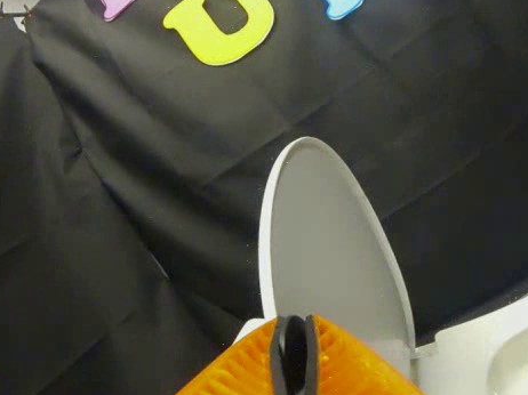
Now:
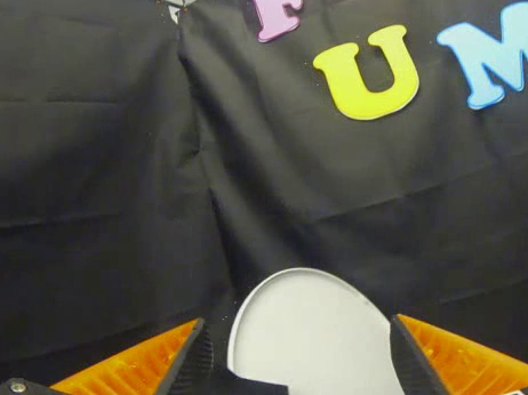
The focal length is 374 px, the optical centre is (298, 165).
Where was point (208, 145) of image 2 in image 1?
[88, 140]
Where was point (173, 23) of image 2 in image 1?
[20, 33]
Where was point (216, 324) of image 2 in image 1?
[170, 313]
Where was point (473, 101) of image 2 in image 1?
[333, 12]
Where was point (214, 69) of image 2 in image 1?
[66, 62]
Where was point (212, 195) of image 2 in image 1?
[110, 188]
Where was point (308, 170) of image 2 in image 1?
[190, 133]
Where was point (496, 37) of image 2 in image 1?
out of view
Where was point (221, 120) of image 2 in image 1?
[89, 110]
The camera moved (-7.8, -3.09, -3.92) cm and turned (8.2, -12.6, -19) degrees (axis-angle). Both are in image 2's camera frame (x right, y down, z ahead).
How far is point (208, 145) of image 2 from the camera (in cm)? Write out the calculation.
In image 1: (88, 140)
Lens distortion: too large to triangulate
Estimated depth ≈ 119.4 cm
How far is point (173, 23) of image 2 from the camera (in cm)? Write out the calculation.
In image 1: (20, 33)
Lens distortion: too large to triangulate
Estimated depth ≈ 136.8 cm
